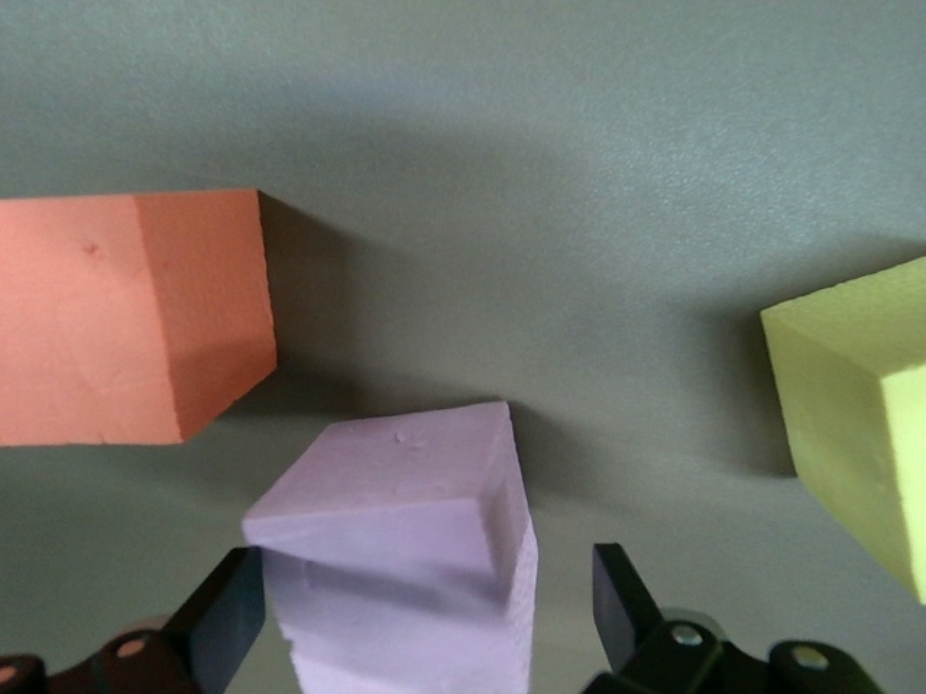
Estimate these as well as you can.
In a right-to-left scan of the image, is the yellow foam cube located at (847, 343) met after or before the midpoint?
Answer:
Before.
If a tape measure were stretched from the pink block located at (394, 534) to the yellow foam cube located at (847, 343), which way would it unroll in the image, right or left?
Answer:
Right.
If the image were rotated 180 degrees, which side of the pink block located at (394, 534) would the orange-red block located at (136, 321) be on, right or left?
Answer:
Right.
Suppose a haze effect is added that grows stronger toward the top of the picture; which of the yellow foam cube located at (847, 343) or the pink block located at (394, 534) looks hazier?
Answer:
The yellow foam cube.
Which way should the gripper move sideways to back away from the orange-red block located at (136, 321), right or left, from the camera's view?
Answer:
Right.
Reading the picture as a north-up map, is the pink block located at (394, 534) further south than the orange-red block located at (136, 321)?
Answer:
Yes.
